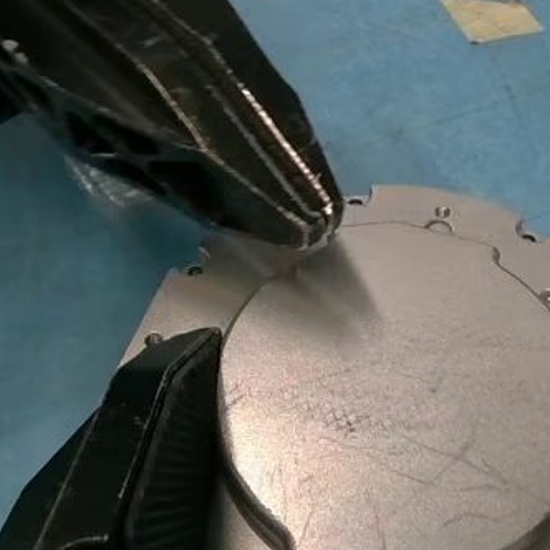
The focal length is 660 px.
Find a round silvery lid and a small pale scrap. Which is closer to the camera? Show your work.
Round silvery lid: pixel (405, 406), depth ≈ 9.0 cm
Small pale scrap: pixel (486, 20), depth ≈ 20.7 cm
Comparison: 9.0 < 20.7
Closer: round silvery lid
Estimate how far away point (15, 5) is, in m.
0.097
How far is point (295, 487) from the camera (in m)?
0.084
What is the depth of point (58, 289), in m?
0.159
